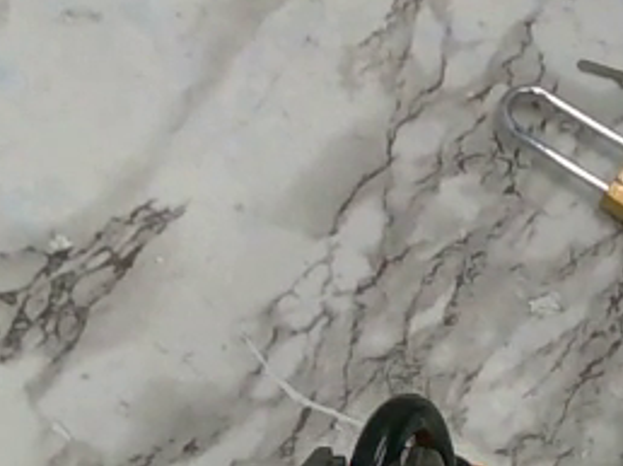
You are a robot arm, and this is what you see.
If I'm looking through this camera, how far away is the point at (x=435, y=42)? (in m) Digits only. 0.34
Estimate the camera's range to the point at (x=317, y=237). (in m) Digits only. 0.30
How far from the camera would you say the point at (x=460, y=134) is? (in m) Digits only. 0.32
